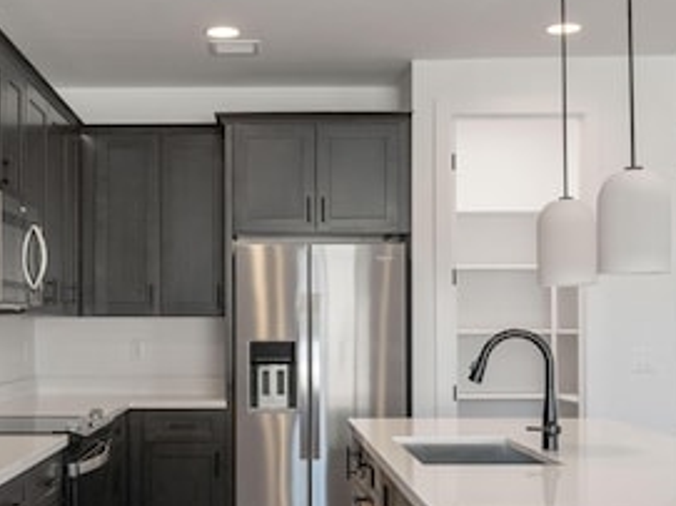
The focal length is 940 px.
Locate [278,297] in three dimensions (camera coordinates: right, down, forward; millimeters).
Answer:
(-316, 236, 4873)

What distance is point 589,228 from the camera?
3265mm

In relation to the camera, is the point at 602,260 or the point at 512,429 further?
the point at 512,429

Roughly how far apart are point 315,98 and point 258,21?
1284mm

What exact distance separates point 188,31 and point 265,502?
2.38 m

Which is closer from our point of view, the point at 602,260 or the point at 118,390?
the point at 602,260

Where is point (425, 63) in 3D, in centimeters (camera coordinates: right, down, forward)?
(43, -97, 506)

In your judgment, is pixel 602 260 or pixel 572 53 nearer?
pixel 602 260

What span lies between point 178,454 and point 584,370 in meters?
2.18

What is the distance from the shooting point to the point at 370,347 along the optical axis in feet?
16.0

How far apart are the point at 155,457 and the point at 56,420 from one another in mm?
1151

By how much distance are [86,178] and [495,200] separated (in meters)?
2.37

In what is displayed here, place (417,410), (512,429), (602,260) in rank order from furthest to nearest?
(417,410) > (512,429) > (602,260)

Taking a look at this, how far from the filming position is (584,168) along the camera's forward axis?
201 inches

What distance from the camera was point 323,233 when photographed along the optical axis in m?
5.03

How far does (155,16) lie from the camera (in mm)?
4211

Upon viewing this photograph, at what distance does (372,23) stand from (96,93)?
194 cm

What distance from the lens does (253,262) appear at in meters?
4.89

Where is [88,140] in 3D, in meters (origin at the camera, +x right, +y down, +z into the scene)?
(-1.41, -0.63, 5.24)

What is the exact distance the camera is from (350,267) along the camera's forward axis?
4.90 metres

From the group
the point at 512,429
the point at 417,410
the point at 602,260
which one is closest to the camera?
the point at 602,260

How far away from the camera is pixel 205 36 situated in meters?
4.52

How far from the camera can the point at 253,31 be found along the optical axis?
14.6 feet
